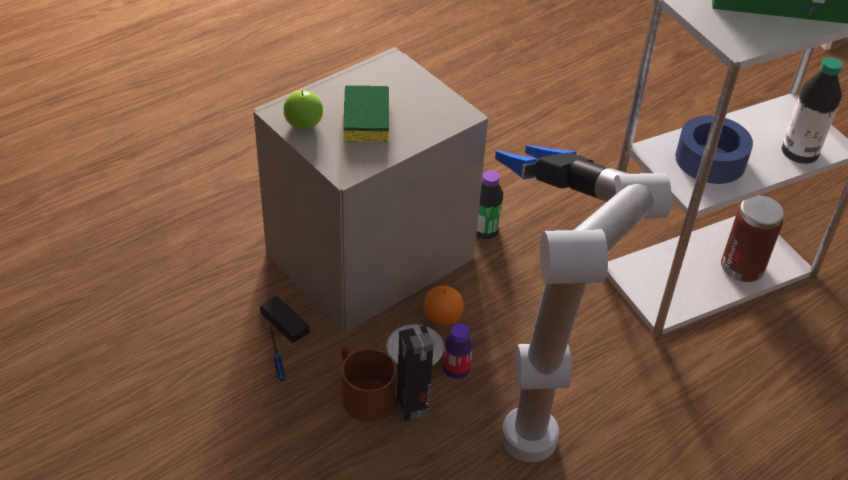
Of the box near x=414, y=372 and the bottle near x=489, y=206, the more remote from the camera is the bottle.
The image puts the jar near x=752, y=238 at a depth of 1.93 m.
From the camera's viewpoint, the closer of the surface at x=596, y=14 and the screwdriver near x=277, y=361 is the screwdriver near x=277, y=361.
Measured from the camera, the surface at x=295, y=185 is 1.80 m away.
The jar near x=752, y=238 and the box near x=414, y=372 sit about 0.66 m from each other.
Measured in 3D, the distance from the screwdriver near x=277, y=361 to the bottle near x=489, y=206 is 0.48 m.
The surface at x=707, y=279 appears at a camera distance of 2.02 m.
